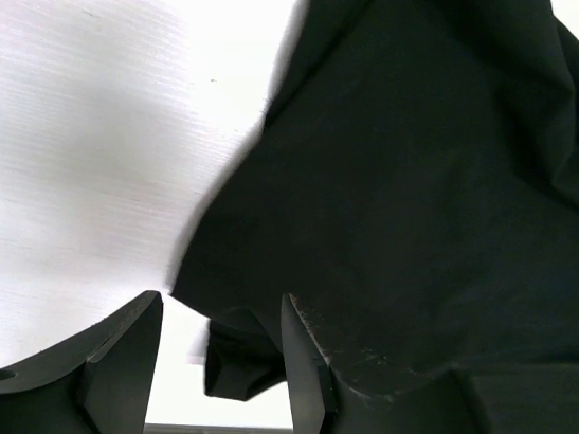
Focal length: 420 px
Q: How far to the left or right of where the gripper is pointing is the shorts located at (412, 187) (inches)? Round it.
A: right 4 inches
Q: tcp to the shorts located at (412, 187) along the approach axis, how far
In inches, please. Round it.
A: 4 inches
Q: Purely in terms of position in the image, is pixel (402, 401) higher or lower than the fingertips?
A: lower
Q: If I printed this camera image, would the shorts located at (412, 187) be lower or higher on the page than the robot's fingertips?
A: higher
